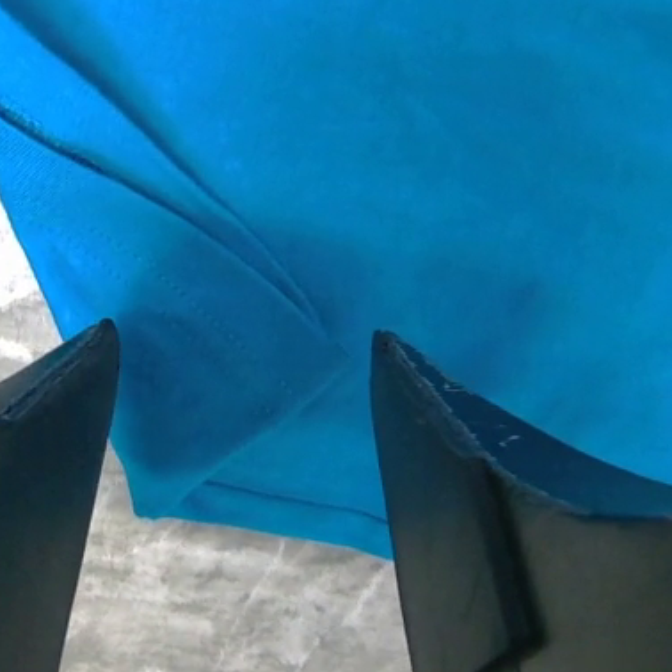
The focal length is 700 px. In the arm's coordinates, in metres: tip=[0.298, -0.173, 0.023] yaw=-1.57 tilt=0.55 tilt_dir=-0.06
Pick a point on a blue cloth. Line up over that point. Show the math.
Blue cloth: at (488, 95)
Spot straight below the gripper: (242, 319)
Error right in the picture ~ 0.051 m
Error up in the picture ~ 0.051 m
Picture right, in the arm's axes = (cos(yaw), sin(yaw)) = (cos(-1.57), sin(-1.57)) = (0.001, -1.000)
Picture up, in the arm's axes = (-sin(yaw), cos(yaw)) = (1.000, 0.001)
Move = error right * picture right + error up * picture up = 0.051 * (0.001, -1.000) + 0.051 * (1.000, 0.001) = (0.051, -0.051) m
New position = tip + move = (0.298, -0.173) + (0.051, -0.051) = (0.349, -0.224) m
Distance to move = sqrt(0.051**2 + (-0.051)**2) = 0.072 m
Lined up already (within 0.02 m)? 0.072 >= 0.02, so no
